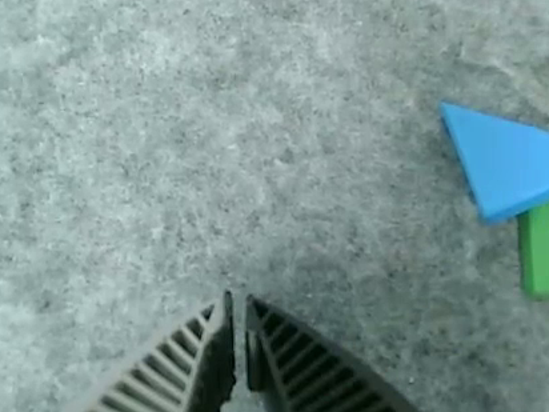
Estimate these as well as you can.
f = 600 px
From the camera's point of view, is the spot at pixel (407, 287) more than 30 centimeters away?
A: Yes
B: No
B

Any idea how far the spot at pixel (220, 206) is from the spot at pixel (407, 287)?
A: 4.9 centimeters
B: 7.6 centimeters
A

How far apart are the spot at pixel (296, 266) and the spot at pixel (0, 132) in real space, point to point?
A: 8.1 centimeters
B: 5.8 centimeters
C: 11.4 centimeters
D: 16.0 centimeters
A

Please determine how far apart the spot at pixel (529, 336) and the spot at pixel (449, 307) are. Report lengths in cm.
1.9 centimeters

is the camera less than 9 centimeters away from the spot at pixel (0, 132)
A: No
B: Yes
A

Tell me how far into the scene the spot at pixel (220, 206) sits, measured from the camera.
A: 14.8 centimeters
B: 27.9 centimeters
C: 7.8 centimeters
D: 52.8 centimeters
A

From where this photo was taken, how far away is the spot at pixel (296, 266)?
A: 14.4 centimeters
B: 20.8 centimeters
A

